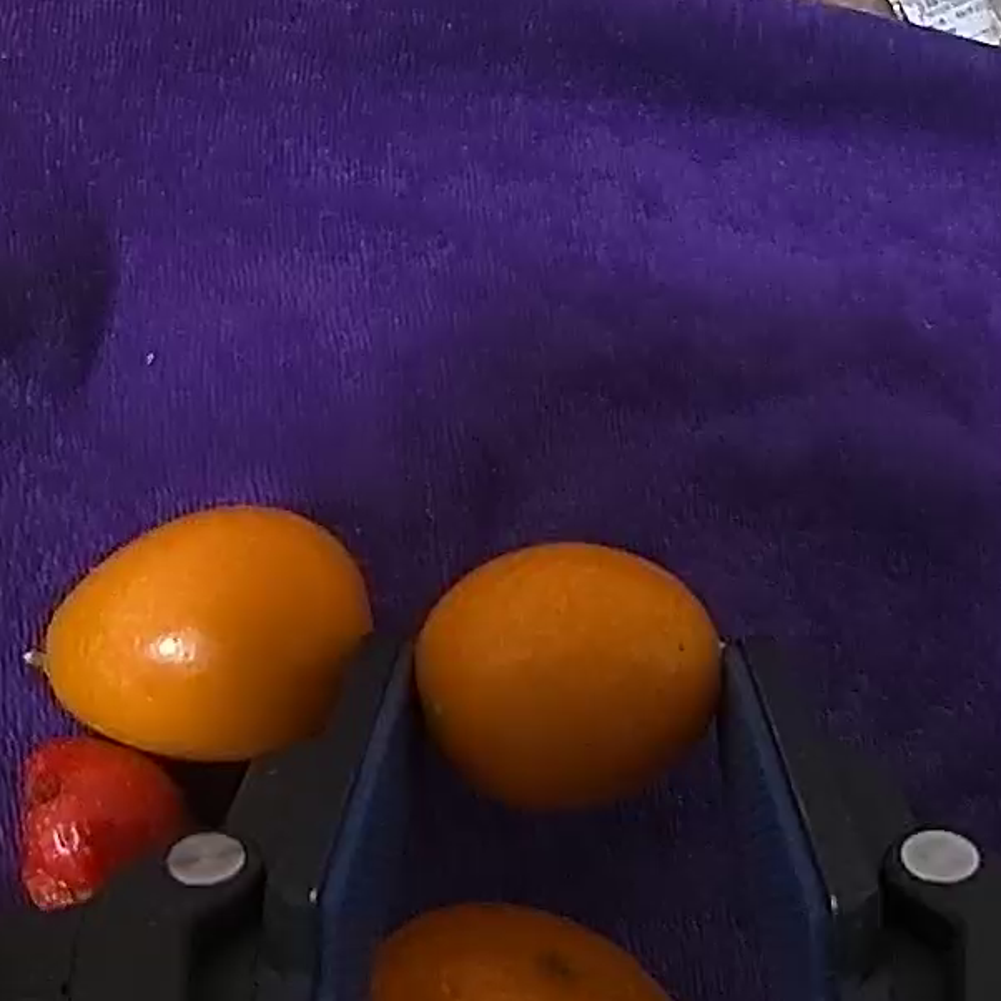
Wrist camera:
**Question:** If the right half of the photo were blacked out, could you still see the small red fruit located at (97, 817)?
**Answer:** Yes

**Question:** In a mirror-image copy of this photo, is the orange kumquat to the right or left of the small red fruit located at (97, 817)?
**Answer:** Left

